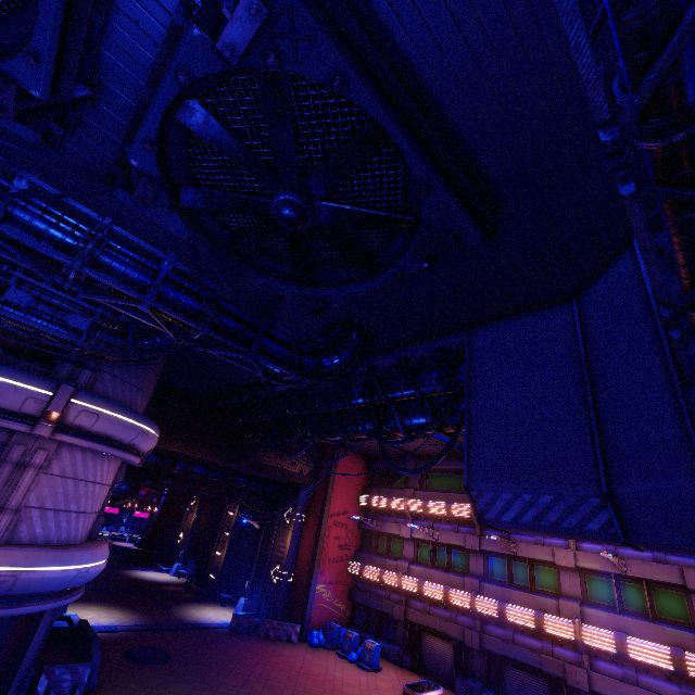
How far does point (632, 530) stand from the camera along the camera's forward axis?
20.9 ft

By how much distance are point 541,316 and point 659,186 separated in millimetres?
6913

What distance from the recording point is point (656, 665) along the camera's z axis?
14.2 metres

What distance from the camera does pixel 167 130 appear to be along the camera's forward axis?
5.60m

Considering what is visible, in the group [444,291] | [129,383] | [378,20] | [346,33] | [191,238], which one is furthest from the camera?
[129,383]

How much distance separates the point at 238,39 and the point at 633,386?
808 cm

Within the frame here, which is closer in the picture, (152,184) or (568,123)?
(568,123)

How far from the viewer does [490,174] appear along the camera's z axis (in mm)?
6219

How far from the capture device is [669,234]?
3.21 meters

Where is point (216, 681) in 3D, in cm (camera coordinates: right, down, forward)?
(-572, 1459, 1518)

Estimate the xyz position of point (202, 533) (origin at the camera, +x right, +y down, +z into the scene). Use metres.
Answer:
(-15.07, 19.36, 36.12)

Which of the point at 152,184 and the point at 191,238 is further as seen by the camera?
the point at 191,238

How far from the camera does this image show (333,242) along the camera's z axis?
7156mm

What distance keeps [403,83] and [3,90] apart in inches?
227

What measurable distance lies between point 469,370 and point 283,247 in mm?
6069

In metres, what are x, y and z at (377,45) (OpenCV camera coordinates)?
(0.39, -3.93, 4.52)

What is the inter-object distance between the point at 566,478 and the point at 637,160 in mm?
5915

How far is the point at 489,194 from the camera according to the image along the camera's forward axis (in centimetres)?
614

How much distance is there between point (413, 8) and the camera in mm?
4453

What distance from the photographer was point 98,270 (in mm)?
6641

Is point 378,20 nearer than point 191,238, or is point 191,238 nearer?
point 378,20

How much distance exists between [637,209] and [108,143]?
8.82 metres

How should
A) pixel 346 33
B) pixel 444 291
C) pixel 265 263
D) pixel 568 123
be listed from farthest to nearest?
1. pixel 444 291
2. pixel 265 263
3. pixel 568 123
4. pixel 346 33
